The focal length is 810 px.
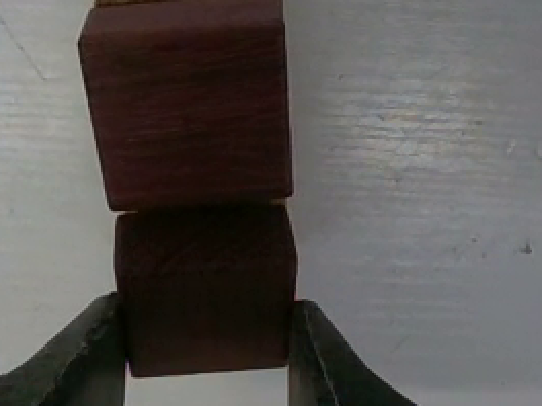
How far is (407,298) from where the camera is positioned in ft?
0.588

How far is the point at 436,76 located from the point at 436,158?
18mm

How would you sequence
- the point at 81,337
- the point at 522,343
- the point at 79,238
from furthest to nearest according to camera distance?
1. the point at 522,343
2. the point at 79,238
3. the point at 81,337

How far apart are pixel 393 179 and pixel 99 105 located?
6.6 centimetres

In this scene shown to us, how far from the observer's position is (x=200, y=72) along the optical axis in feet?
0.395

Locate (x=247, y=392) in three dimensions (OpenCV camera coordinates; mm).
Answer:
(-6, 45, 192)

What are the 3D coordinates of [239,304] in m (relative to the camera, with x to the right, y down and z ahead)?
(-0.006, 0.018, 0.141)

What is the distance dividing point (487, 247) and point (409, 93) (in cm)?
4.1

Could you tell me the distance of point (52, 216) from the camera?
6.39 inches

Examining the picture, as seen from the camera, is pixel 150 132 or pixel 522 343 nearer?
pixel 150 132

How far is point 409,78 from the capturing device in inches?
5.95

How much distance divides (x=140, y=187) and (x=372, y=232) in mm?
58

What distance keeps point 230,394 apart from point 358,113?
7.8 centimetres

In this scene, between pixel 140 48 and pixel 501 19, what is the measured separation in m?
0.067

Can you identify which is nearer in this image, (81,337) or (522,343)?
(81,337)

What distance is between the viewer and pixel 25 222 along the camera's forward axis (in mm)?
162

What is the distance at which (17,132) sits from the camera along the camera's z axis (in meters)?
0.152

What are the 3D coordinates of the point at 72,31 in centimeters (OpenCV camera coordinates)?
(-3.5, -3.0, 14.2)

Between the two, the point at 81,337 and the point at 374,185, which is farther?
the point at 374,185

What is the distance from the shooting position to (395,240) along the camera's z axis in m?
0.171

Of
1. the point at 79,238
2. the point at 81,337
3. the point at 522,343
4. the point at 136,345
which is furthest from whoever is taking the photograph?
the point at 522,343

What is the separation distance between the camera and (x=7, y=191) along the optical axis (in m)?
0.159

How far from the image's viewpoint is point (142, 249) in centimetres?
13.8
